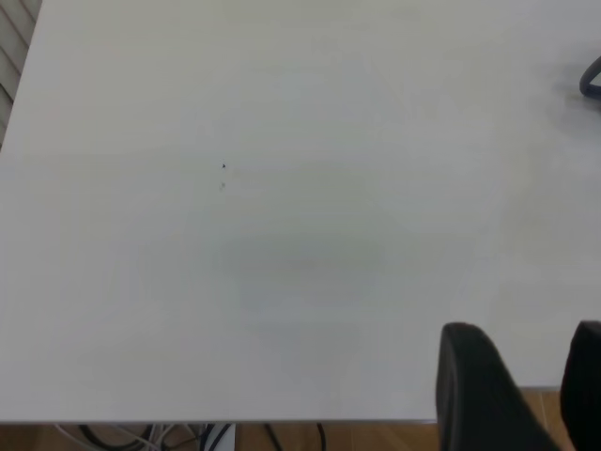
In this image, the depth of the point at (434, 64) is roughly 60.2cm.
Looking at the point at (305, 63) and the point at (433, 268), the one further back is the point at (305, 63).
From the lens, the point at (284, 405) is about 44.7cm away.
Measured point to point, the point at (284, 405) and the point at (41, 230) are 26.6cm apart.
In the real scene, the point at (454, 273) and the point at (14, 380) are separated by 36.8cm, point to point.
Looking through the camera, the point at (41, 230) is about 51.6cm away.
distance from the point at (433, 268) to the point at (434, 64) is roughly 23.2cm
The point at (454, 273) sits 49.4cm from the camera.
